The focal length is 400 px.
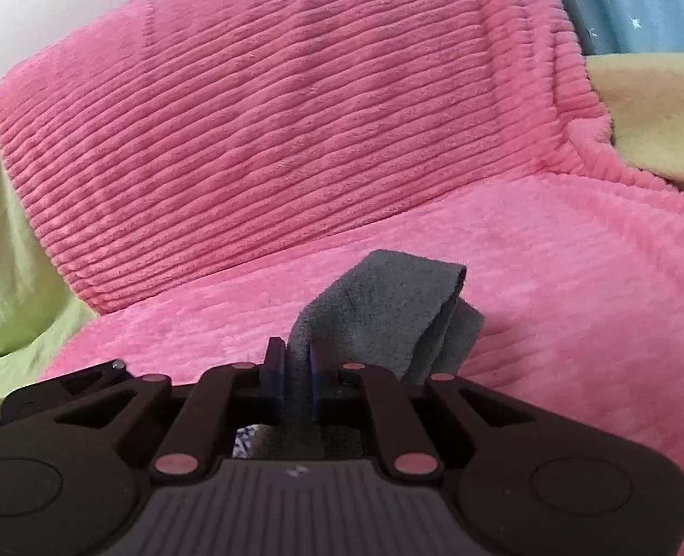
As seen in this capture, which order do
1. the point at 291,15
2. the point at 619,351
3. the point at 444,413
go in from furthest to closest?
the point at 291,15 → the point at 619,351 → the point at 444,413

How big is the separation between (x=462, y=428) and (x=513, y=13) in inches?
21.07

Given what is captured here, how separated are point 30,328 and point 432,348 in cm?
75.7

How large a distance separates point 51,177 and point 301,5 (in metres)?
0.408

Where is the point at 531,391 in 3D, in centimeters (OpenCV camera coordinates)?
(11.0, 6.6, 21.2)

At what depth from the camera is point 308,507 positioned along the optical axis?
5.0 cm

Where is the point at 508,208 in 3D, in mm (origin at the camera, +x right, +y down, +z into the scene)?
(192, -76, 436)

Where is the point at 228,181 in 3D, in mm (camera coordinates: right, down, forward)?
(-138, -117, 476)

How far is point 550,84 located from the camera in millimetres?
419

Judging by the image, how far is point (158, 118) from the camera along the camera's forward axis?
43.4 cm

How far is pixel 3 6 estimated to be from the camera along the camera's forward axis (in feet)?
1.491

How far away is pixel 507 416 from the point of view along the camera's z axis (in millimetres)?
76

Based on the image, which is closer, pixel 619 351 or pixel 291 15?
pixel 619 351

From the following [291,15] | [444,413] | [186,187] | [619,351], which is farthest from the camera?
[186,187]

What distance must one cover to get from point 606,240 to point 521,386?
0.608ft

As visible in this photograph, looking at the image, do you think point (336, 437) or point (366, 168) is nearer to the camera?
point (336, 437)

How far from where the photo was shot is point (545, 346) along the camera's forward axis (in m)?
0.239

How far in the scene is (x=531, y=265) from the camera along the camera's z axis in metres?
0.327

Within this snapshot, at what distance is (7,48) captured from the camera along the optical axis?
0.495 meters

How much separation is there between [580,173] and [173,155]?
50.3 centimetres

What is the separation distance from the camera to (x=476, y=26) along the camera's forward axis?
433 millimetres

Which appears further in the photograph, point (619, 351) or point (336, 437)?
point (619, 351)

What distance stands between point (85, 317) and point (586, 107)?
798 mm
